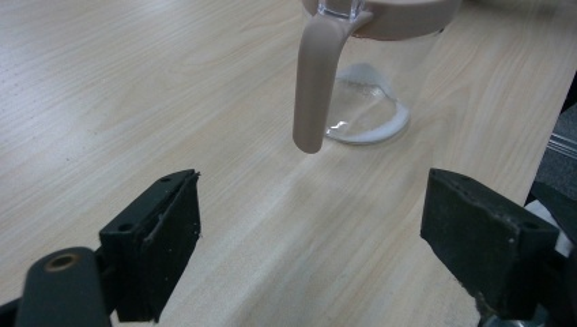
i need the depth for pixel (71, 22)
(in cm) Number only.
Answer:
29.4
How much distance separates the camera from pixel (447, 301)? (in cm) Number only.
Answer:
13.9
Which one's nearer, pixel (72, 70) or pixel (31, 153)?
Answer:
pixel (31, 153)
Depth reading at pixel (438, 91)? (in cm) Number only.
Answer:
23.2
